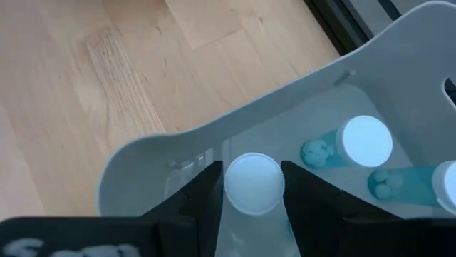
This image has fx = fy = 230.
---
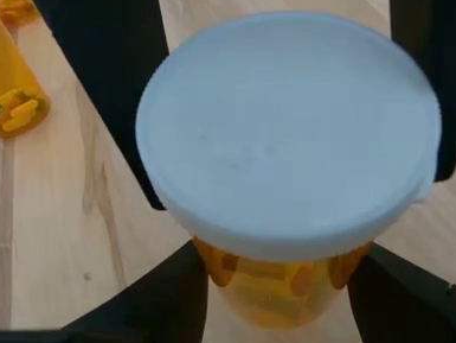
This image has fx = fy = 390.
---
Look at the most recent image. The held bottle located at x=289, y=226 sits 4.7 centimetres from the camera.
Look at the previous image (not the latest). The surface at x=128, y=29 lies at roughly 18.6 centimetres from the camera.
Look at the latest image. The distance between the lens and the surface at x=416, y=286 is 7.1 centimetres.
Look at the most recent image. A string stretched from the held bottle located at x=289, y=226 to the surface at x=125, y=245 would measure 13.1 centimetres.
